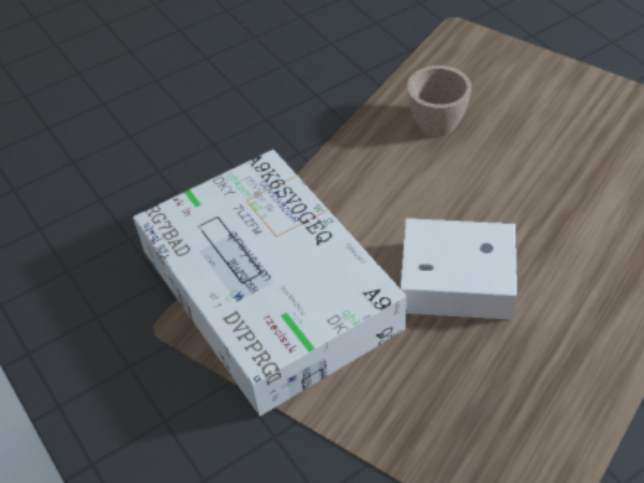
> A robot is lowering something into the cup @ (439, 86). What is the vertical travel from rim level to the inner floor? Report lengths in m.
0.04
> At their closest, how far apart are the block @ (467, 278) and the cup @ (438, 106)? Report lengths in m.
0.11
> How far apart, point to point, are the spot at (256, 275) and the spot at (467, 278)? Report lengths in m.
0.15
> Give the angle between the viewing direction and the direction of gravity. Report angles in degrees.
40
